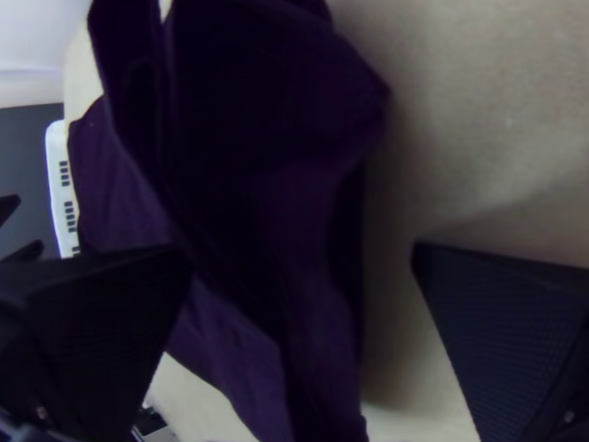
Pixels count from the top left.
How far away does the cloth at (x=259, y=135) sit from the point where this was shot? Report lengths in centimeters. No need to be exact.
9 centimeters
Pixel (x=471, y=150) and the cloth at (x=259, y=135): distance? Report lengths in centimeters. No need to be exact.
6 centimeters
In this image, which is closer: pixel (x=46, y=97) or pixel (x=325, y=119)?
Pixel (x=325, y=119)
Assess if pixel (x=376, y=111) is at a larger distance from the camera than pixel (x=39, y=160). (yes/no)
No
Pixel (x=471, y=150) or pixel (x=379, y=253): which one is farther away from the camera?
Pixel (x=379, y=253)
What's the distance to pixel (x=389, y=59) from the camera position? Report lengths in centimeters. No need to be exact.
10 centimeters
